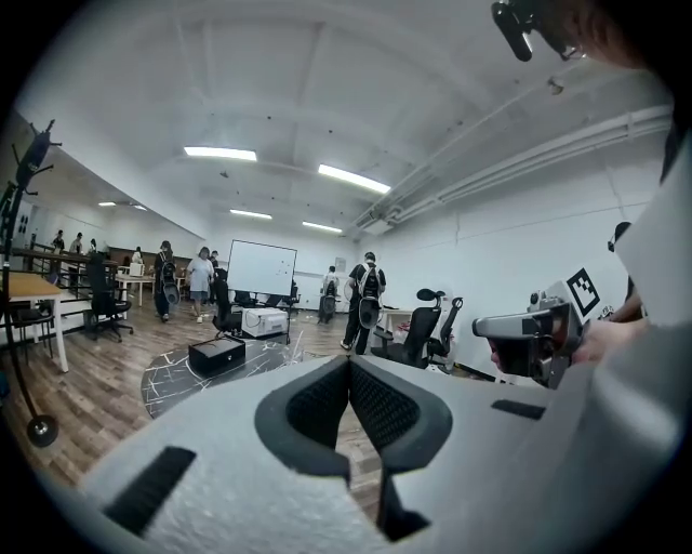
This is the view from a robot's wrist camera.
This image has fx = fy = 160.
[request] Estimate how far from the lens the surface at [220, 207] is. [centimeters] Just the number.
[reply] 446.9
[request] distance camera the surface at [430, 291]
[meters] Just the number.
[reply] 1.454
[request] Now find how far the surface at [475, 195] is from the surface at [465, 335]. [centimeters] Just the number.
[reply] 239.2
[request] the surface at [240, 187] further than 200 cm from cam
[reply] yes
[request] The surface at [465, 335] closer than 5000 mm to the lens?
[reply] yes
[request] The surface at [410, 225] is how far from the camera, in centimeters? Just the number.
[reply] 385.9
